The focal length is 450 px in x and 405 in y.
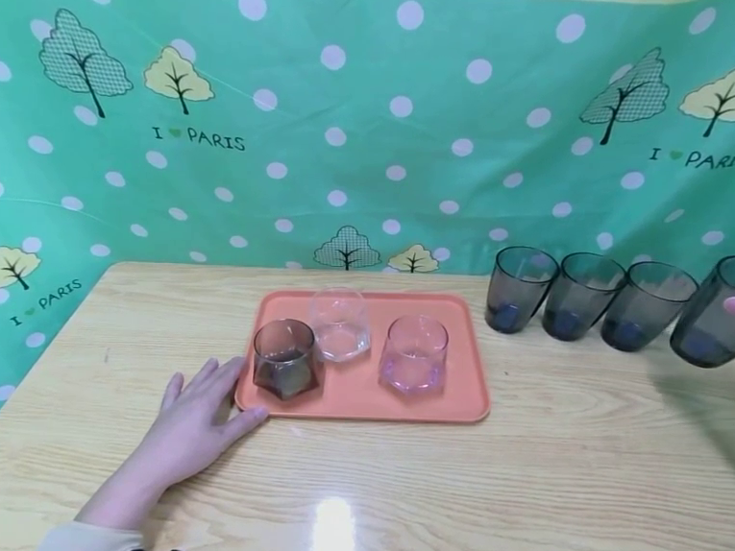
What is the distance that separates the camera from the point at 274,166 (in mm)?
569

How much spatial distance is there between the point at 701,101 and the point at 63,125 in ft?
2.541

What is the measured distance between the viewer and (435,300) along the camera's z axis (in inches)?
26.12

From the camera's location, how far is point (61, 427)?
0.507 meters

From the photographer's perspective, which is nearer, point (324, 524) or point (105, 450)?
point (324, 524)

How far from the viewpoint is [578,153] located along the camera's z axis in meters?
0.574

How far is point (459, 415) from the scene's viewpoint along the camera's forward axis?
53.3cm

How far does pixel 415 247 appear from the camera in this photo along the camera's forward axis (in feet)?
2.261

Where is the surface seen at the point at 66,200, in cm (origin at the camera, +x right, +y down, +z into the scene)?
(-43.8, -12.1, 62.9)

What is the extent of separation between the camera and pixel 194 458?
1.432 feet

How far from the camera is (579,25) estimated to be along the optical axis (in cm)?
44.0

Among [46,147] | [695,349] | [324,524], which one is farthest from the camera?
[46,147]

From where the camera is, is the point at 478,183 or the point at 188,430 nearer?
the point at 188,430

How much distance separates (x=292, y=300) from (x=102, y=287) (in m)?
0.317

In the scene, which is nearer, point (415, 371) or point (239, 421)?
point (239, 421)

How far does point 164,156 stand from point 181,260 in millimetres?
218

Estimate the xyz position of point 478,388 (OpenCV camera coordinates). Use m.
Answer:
(0.135, 0.152, 0.554)

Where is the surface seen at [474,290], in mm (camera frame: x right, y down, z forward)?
(165, 26, 699)

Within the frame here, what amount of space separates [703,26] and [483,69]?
235 millimetres

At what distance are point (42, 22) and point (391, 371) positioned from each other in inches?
22.82

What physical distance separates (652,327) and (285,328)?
1.523 ft

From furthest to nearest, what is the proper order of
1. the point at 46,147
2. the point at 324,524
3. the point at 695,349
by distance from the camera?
the point at 46,147 > the point at 695,349 > the point at 324,524

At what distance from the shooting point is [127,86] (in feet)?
1.620
